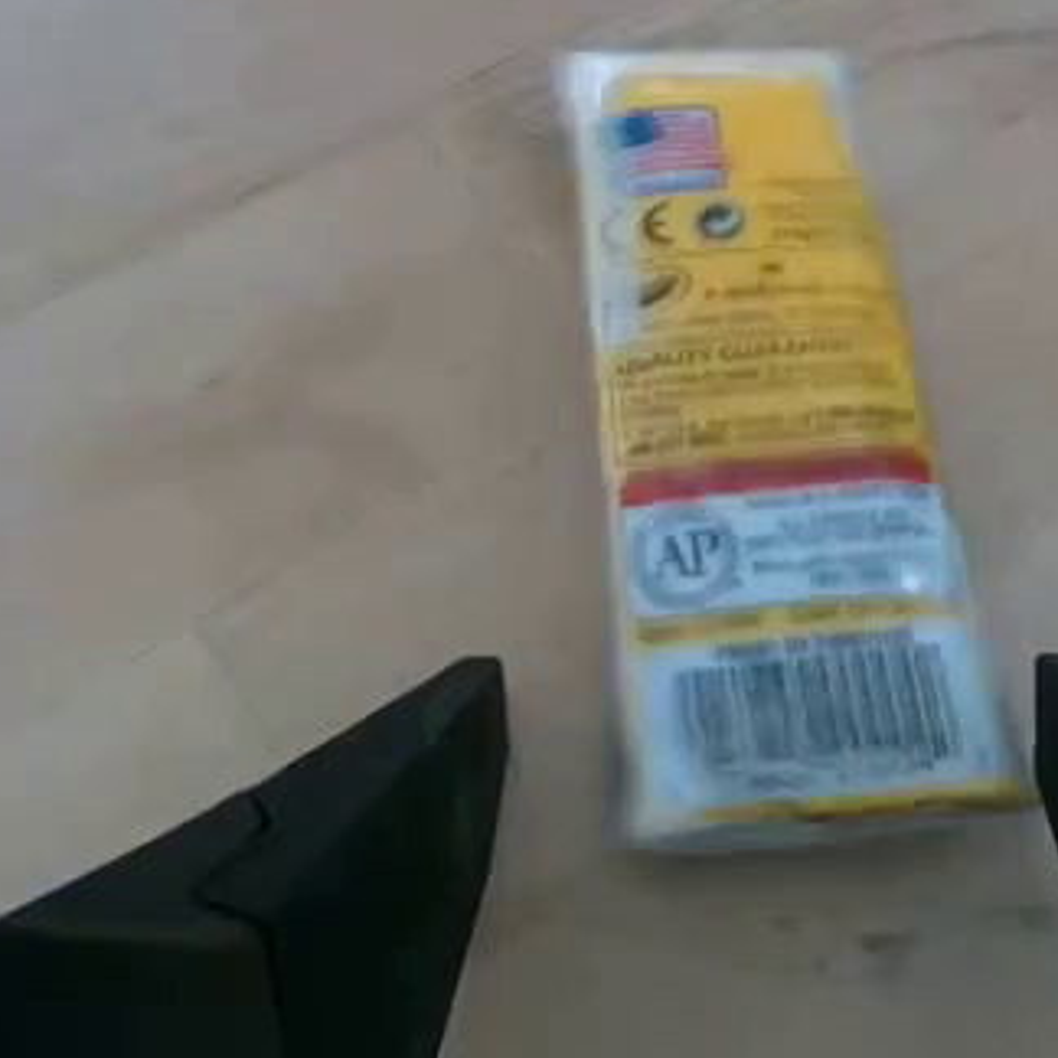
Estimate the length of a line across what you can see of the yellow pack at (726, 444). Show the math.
Physical size: about 3.2 cm
Opposite edges: (602, 456), (924, 427)
Size in the image = sqrt((924 - 602)^2 + (456 - 427)^2) = 323 px
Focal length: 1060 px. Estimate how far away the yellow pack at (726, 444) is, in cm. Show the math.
Distance from the camera = focal length * physical size / size in the image = 1060 * 3.2 / 323 = 10.5 cm
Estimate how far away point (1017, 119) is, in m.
0.142
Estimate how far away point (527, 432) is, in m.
0.118
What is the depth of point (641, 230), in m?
0.109
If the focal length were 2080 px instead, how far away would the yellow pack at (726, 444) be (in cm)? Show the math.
Distance from the camera = focal length * physical size / size in the image = 2080 * 3.2 / 323 = 20.6 cm
